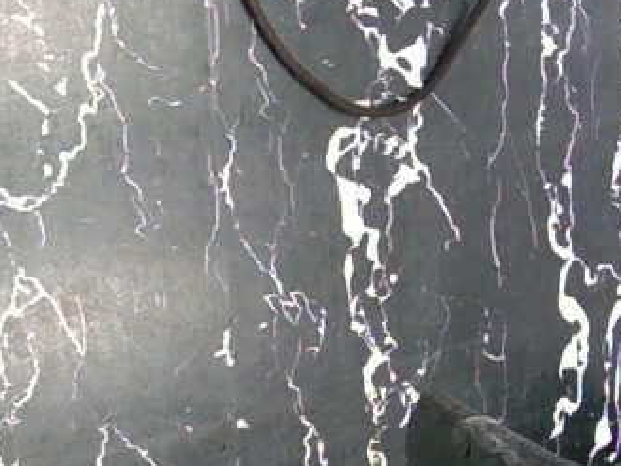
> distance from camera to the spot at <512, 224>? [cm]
about 43.1 cm
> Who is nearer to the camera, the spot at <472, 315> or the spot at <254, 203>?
the spot at <254, 203>
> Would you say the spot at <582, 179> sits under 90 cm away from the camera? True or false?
true
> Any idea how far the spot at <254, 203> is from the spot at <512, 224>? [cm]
about 15.4 cm
